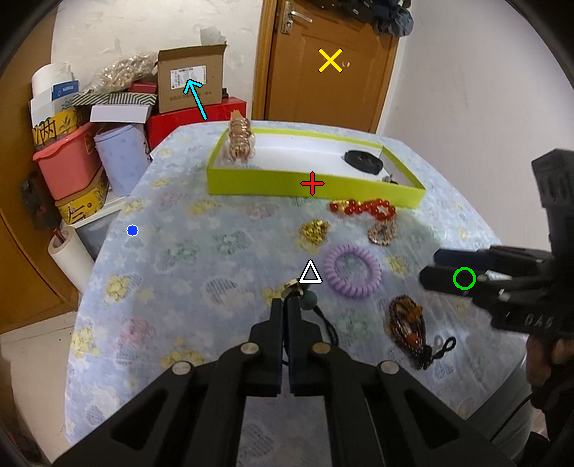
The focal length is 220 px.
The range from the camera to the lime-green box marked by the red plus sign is 0.237 m.
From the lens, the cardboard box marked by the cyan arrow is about 0.573 m away.
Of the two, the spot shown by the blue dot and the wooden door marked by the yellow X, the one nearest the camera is the spot shown by the blue dot.
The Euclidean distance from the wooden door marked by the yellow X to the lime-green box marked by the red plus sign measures 1.093 m.
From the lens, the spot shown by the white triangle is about 0.179 m away.
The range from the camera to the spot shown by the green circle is 0.108 m.
